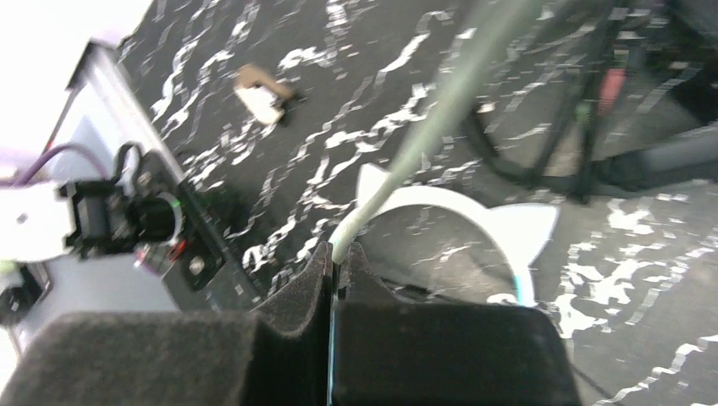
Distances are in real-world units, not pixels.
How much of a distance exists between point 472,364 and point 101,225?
42.1 cm

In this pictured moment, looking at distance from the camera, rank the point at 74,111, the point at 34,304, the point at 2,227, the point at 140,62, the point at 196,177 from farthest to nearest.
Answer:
the point at 34,304 > the point at 74,111 > the point at 140,62 > the point at 196,177 > the point at 2,227

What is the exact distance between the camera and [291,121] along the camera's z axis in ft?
1.30

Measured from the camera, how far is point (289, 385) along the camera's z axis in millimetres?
52

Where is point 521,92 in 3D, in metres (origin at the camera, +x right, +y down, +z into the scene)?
(0.131, -0.093, 0.296)

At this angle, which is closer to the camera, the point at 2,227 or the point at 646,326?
the point at 646,326

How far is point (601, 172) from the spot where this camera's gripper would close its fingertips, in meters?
0.18

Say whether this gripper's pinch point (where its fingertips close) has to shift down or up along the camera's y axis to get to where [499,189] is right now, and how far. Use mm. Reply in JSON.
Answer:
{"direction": "up", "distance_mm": 32}

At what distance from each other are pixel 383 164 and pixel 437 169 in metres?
0.05

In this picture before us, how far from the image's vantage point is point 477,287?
1.028 ft

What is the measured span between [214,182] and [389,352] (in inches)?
18.08

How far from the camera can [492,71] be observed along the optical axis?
1.001 feet

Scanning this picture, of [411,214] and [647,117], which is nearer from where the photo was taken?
[647,117]

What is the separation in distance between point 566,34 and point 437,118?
0.380 ft

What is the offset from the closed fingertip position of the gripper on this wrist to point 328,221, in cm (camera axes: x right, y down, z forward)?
(-2.5, -0.3, 23.0)

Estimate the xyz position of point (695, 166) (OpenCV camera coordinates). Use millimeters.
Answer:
(184, -22, 199)

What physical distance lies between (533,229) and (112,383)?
300mm

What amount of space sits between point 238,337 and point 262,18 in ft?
1.48

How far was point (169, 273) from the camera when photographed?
493mm

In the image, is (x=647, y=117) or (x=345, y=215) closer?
(x=647, y=117)

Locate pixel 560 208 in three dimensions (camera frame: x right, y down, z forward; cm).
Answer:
(15.7, 0.1, 28.4)

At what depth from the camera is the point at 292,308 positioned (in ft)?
0.27

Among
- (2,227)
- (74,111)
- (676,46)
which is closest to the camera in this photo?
(676,46)

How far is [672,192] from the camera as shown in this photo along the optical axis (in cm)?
25.4

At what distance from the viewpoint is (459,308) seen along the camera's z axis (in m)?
0.03

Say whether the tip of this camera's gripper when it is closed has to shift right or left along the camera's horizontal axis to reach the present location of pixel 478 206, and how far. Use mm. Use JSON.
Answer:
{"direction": "right", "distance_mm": 101}

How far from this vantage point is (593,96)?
271 millimetres
